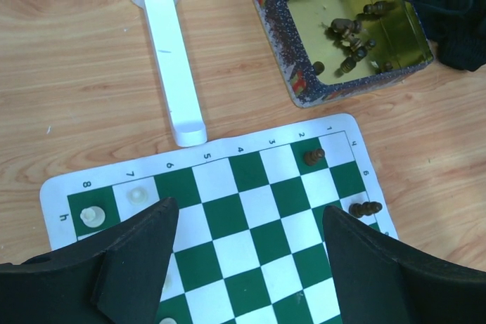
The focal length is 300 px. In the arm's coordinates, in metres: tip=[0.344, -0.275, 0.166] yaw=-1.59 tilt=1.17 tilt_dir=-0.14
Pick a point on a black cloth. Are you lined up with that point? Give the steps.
Black cloth: at (478, 28)
Spot straight below the gripper: (207, 232)
Gap right in the image ≈ 0.319 m
Gap up in the image ≈ 0.259 m
Image right, in the arm's axes = (cos(yaw), sin(yaw)) = (cos(-1.59), sin(-1.59)) = (-0.019, -1.000)
Image up, in the arm's axes = (-sin(yaw), cos(yaw)) = (1.000, -0.019)
Move = gap right * image right + gap up * image up = 0.319 * (-0.019, -1.000) + 0.259 * (1.000, -0.019) = (0.253, -0.324) m
Goal = tip + move = (0.344, -0.275) + (0.253, -0.324) = (0.597, -0.599) m
Length of the move = sqrt(0.253^2 + (-0.324)^2) = 0.411 m
Lined up (within 0.02 m)? 0.411 >= 0.02, so no
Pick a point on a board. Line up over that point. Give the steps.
Board: at (250, 286)
Spot straight below the gripper: (207, 232)
Gap right in the image ≈ 0.044 m
Gap up in the image ≈ -0.049 m
Image right, in the arm's axes = (cos(yaw), sin(yaw)) = (cos(-1.59), sin(-1.59)) = (-0.019, -1.000)
Image up, in the arm's axes = (-sin(yaw), cos(yaw)) = (1.000, -0.019)
Move = gap right * image right + gap up * image up = 0.044 * (-0.019, -1.000) + (-0.049) * (1.000, -0.019) = (-0.050, -0.043) m
Goal = tip + move = (0.344, -0.275) + (-0.050, -0.043) = (0.294, -0.318) m
Length of the move = sqrt((-0.050)^2 + (-0.043)^2) = 0.066 m
Lined up already (within 0.02 m)? 0.066 >= 0.02, so no
